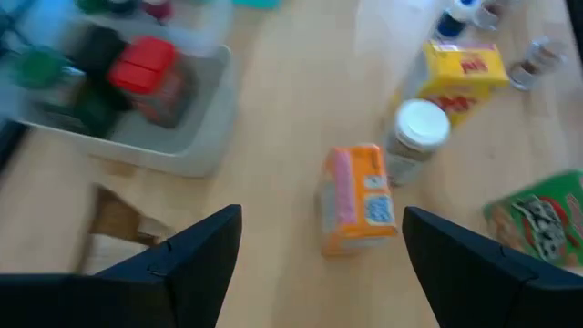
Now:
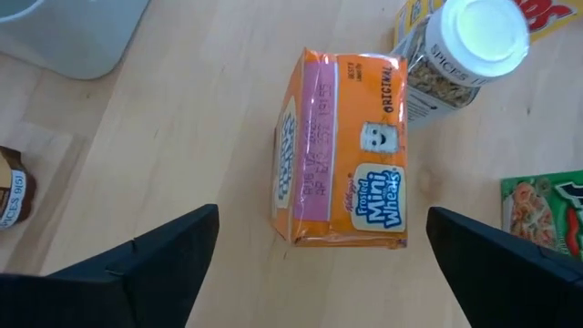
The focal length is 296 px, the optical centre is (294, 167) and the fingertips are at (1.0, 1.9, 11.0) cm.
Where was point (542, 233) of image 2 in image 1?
[514, 238]
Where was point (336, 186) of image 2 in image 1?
[357, 206]
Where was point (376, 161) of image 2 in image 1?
[373, 192]
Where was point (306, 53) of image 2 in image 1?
[333, 149]
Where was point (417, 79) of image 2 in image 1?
[397, 150]
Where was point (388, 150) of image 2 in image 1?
[378, 186]
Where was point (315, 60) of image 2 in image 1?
[338, 152]
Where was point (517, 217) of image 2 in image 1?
[500, 232]
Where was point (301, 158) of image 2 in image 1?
[337, 196]
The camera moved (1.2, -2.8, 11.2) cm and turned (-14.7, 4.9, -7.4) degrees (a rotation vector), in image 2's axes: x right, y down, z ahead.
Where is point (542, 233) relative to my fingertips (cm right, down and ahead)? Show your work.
Match in image 1: (514, 238)
Lens distortion: small
Without the rotation = (514, 238) rotated by (14.7, -4.9, 7.4) degrees = (465, 183)
Parallax in x = 465 - 542 = -77 px
Pixels from centre = 465 - 294 = 171 px
Depth = (focal length * move right - pixels from centre * move ahead) / parallax = (296 * 1.2 - 171 * 11.2) / (-77) = (355.2 - 1915.2) / (-77) = -1560 / (-77) = 20.3 cm
Right of the camera: about 17.3 cm
Down from the camera: about 4.6 cm
Offset = (right, down, depth) - fingertips = (17.3, 4.6, 20.3) - (1.0, 1.9, 11.0) = (16.3, 2.7, 9.3) cm
Between the fingers? no
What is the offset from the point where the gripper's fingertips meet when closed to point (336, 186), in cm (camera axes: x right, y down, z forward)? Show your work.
Match in image 1: (357, 206)
Lens distortion: small
Without the rotation = (357, 206) rotated by (14.7, -4.9, 7.4) degrees = (330, 136)
Parallax in y = 136 - 186 = -50 px
Pixels from centre = 136 - 167 = -31 px
Depth = (focal length * move down - pixels from centre * move ahead) / parallax = (296 * (-2.8) - (-31) * 11.2) / (-50) = (-828.8 - (-347.2)) / (-50) = -481.6 / (-50) = 9.6 cm
Right of the camera = (x - centre x) * depth / focal length = (336 - 294) * 9.6 / 296 = 1.4 cm
Down from the camera = (y - centre y) * depth / focal length = (186 - 167) * 9.6 / 296 = 0.6 cm
Offset = (right, down, depth) - fingertips = (1.4, 0.6, 9.6) - (1.0, 1.9, 11.0) = (0.4, -1.3, -1.4) cm
Between the fingers? maybe
